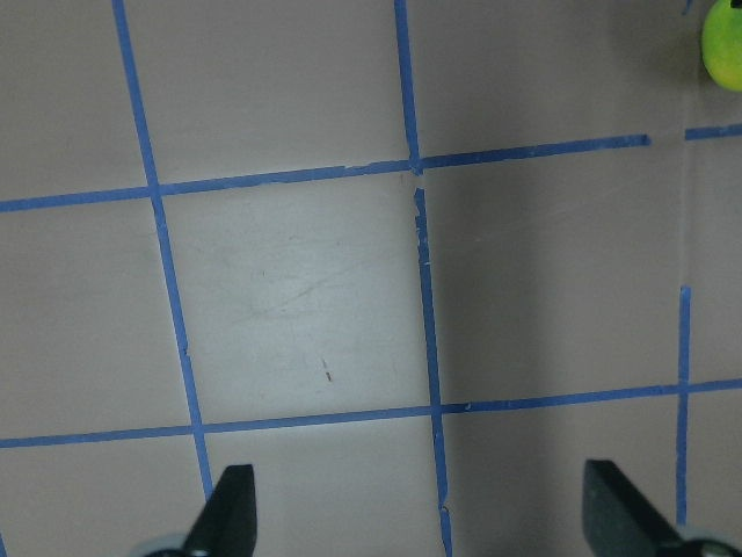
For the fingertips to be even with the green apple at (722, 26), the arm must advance 10.7 in.
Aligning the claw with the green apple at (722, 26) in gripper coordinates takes 10.0 in right and 8.9 in up.
